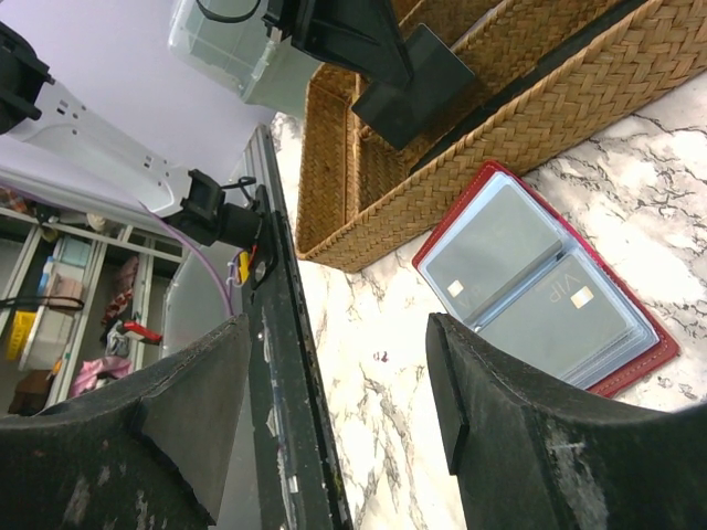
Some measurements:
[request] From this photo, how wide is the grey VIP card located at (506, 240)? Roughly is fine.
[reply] The real-world width of the grey VIP card located at (506, 240) is close to 5 centimetres.
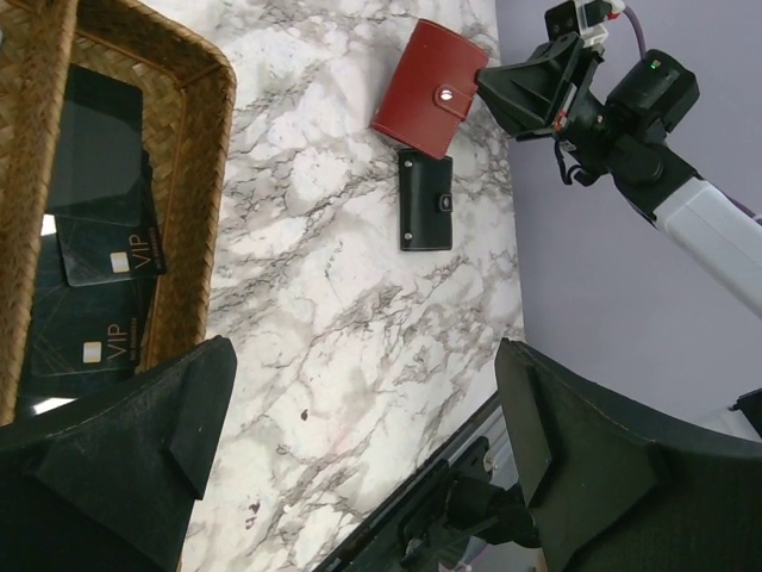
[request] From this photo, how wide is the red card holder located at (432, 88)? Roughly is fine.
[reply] The real-world width of the red card holder located at (432, 88) is close to 8 centimetres.
